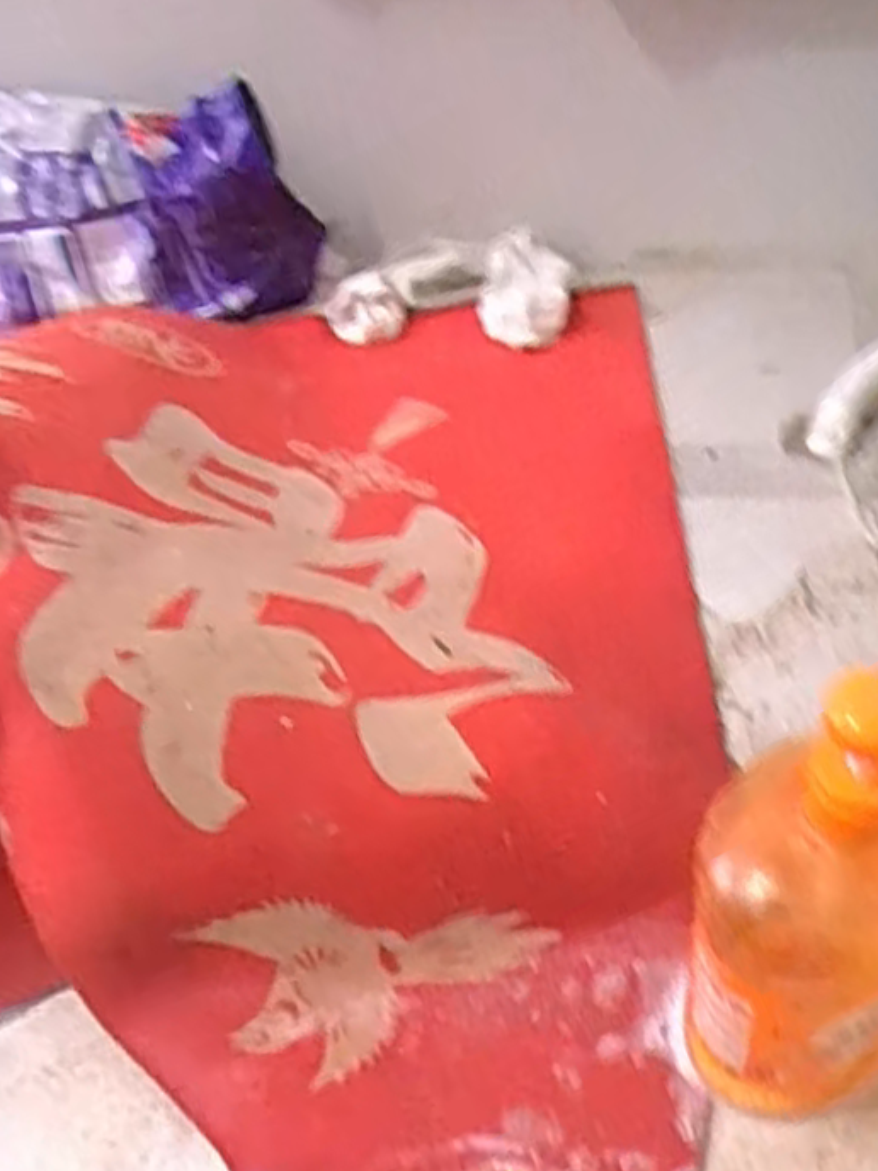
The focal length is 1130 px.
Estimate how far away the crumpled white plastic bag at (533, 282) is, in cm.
96.5
